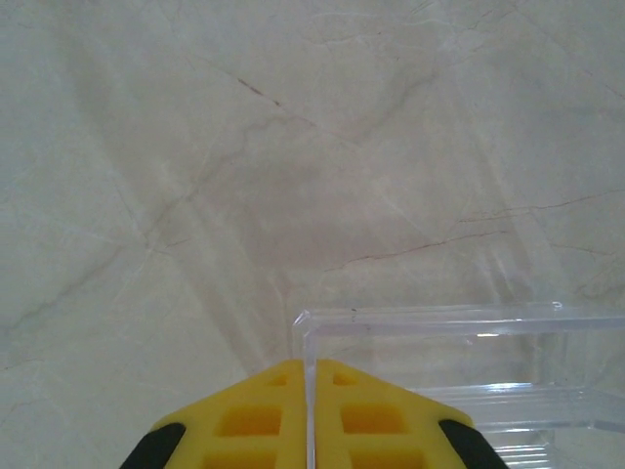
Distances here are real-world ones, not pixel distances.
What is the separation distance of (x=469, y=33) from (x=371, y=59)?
0.04 meters

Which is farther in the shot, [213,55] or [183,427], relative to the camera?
[213,55]

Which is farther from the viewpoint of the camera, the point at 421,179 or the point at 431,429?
the point at 421,179

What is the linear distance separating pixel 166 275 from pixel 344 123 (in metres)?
0.09

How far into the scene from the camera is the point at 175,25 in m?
0.13

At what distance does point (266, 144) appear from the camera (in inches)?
5.51

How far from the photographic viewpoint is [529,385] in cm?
15.7

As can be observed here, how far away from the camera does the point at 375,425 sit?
0.07 metres

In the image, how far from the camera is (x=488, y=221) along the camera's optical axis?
14.9 centimetres

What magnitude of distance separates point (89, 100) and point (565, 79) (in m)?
0.18

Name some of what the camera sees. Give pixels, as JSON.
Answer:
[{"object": "clear plastic box", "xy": [439, 353]}]

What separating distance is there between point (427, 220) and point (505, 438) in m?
0.10

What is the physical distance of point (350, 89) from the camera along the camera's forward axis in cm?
14.0

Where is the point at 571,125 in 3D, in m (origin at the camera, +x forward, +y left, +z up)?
(0.148, -0.103, 0.043)

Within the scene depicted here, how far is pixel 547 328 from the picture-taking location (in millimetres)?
155

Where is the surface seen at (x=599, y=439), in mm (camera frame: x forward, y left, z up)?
(162, -125, -87)

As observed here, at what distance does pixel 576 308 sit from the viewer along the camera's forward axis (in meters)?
0.16
